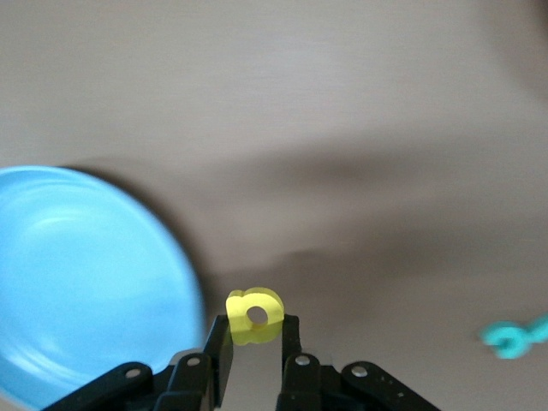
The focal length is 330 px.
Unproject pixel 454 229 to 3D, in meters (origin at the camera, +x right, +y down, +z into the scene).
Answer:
(0.115, 0.013, 0.213)

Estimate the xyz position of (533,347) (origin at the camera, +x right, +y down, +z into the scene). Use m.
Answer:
(0.177, 0.096, 0.228)

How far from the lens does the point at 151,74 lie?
207 mm

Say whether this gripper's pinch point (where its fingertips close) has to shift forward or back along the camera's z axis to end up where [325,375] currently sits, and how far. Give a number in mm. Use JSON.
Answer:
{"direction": "back", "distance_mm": 48}

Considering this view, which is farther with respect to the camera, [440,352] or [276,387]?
[276,387]

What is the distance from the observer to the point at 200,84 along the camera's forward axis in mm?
206

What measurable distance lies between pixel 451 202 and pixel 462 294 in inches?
2.60

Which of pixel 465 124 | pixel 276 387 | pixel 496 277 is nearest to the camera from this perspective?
pixel 465 124

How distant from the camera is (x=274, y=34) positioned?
194 millimetres

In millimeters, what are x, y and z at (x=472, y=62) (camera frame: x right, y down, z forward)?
(112, -84, 188)

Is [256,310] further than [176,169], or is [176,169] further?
[176,169]

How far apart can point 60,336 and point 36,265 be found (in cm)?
6.0

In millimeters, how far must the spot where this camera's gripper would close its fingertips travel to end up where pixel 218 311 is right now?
87

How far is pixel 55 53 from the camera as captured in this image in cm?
20.9

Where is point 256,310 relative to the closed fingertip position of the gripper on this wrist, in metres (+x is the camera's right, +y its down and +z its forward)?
(0.000, -0.011, 0.005)

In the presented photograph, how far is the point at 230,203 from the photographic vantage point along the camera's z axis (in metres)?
0.223

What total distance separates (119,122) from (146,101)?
0.024 meters

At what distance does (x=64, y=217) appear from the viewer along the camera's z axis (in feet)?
0.762

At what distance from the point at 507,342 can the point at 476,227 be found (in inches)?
3.43

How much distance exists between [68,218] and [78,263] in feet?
0.111

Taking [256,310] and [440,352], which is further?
[440,352]

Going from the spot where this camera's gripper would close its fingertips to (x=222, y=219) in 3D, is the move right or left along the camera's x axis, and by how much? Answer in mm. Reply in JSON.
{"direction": "left", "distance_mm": 27}

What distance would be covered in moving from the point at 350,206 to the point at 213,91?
114 millimetres

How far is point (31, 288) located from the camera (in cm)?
25.1

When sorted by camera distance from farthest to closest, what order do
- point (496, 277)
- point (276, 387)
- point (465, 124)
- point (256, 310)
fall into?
point (276, 387)
point (496, 277)
point (465, 124)
point (256, 310)

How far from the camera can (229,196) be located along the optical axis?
22.2 centimetres

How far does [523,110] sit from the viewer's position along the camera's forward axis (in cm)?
19.2
